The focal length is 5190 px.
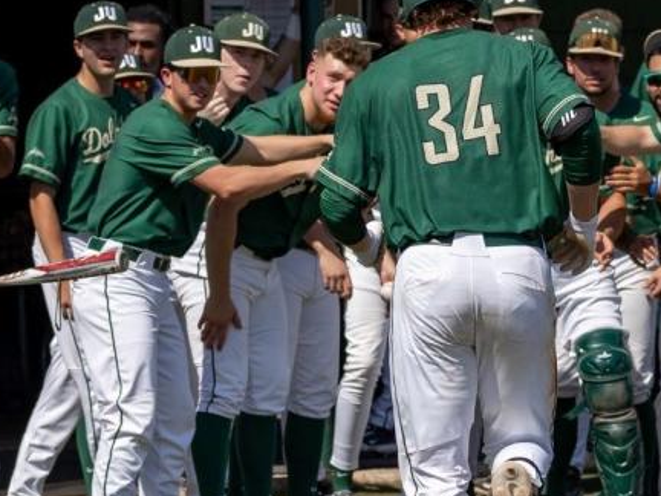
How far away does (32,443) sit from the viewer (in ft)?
69.1

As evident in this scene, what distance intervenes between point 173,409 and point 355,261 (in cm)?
337

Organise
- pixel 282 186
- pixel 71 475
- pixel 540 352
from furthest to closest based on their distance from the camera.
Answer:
pixel 71 475
pixel 282 186
pixel 540 352

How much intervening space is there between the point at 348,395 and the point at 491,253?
25.4ft

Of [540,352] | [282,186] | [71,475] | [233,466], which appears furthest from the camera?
[71,475]

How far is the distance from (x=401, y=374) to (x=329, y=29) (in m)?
5.88

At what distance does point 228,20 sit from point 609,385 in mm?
2078

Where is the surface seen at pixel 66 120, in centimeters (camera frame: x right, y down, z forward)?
(-100, -48, 1967)

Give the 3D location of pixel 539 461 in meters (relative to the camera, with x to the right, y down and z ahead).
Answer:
(0.55, 0.56, 13.64)

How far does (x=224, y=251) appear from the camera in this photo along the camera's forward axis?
18.4 meters

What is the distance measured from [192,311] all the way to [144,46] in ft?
10.3

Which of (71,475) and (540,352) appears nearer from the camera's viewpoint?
(540,352)

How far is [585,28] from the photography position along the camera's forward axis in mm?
20546

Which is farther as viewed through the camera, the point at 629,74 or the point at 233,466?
the point at 629,74

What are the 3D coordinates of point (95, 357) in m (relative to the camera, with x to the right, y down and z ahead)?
(-0.81, 0.38, 18.00)

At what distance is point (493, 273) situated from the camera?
13392 mm

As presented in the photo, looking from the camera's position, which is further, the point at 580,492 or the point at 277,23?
the point at 277,23

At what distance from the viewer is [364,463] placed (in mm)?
25705

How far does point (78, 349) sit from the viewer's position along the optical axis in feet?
60.1

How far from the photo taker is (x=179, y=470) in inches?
729

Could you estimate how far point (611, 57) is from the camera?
67.8ft

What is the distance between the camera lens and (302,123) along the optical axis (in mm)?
19750

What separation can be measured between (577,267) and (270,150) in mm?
3811
